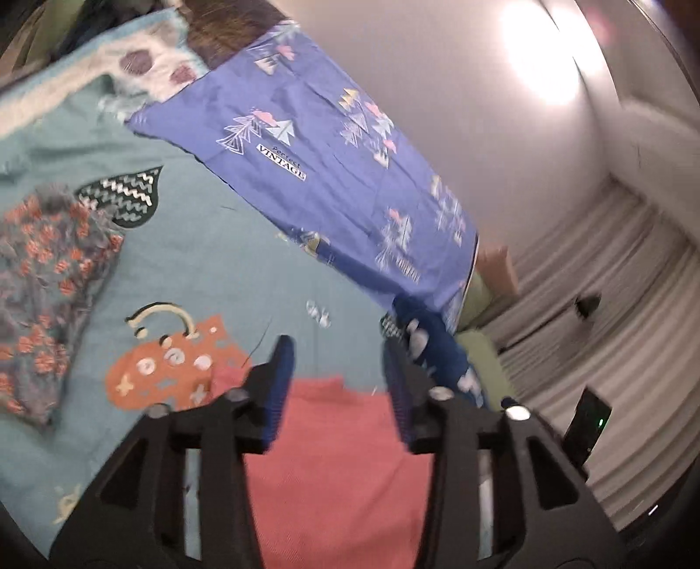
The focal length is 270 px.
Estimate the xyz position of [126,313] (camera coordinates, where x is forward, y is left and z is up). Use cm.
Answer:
(21.8, 22.5, -4.0)

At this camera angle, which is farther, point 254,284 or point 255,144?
point 255,144

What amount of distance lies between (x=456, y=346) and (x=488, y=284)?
1212 millimetres

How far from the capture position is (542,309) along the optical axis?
1343 mm

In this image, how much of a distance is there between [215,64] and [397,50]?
803 millimetres

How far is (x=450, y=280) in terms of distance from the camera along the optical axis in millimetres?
1270

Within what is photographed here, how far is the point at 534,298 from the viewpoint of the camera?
56.06 inches

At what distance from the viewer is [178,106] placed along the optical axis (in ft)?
1.705

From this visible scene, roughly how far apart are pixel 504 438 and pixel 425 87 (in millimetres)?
1396

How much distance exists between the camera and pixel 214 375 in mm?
221

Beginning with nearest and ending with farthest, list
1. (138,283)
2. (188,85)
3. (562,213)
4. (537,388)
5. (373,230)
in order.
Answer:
1. (138,283)
2. (188,85)
3. (373,230)
4. (537,388)
5. (562,213)

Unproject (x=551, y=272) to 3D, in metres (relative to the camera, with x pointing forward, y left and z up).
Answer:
(1.394, -1.431, 0.017)

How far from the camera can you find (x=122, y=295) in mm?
227

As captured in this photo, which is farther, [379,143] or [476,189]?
[476,189]

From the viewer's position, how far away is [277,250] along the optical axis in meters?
0.429

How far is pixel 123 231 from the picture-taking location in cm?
26.7

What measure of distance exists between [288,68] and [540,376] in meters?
1.930
